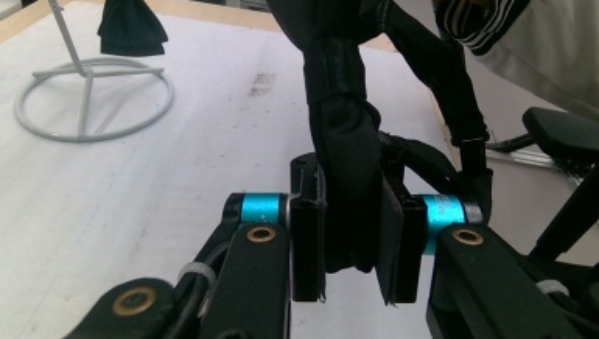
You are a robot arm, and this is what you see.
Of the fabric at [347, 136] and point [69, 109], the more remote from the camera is point [69, 109].
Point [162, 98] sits 35 cm from the camera.
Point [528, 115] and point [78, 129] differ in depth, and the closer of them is point [78, 129].
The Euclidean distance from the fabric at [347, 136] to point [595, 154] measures 45 cm.
